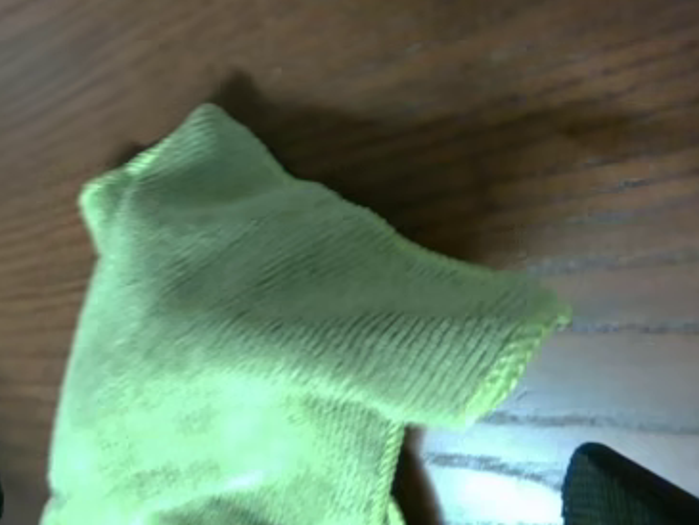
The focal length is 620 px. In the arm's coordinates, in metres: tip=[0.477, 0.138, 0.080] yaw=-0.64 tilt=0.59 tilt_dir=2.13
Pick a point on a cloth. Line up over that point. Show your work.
Cloth: at (288, 336)
Spot straight below the gripper: (364, 407)
Gap right in the picture ≈ -0.019 m
Gap up in the picture ≈ 0.011 m
Picture right, in the arm's axes = (cos(yaw), sin(yaw)) = (cos(-0.64), sin(-0.64)) = (0.802, -0.597)
Picture up, in the arm's axes = (-sin(yaw), cos(yaw)) = (0.597, 0.802)
Move = gap right * picture right + gap up * picture up = -0.019 * (0.802, -0.597) + 0.011 * (0.597, 0.802) = (-0.009, 0.020) m
Goal = tip + move = (0.477, 0.138) + (-0.009, 0.020) = (0.468, 0.158) m
Length of the move = sqrt((-0.009)^2 + 0.020^2) = 0.022 m
Lined up before moving (within 0.02 m)? 0.022 >= 0.02, so no
